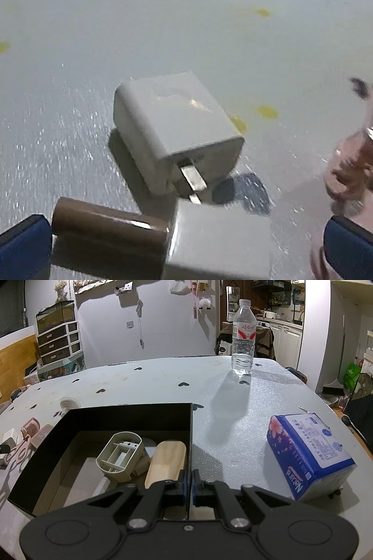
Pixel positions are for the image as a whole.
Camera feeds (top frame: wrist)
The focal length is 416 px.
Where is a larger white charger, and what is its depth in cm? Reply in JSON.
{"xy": [175, 140], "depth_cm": 17.6}
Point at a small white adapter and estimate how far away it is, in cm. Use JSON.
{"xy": [217, 253], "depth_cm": 14.4}
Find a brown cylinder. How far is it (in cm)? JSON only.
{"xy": [109, 223], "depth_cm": 15.0}
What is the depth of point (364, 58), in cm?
32.2
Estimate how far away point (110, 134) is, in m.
0.210
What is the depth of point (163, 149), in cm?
17.1
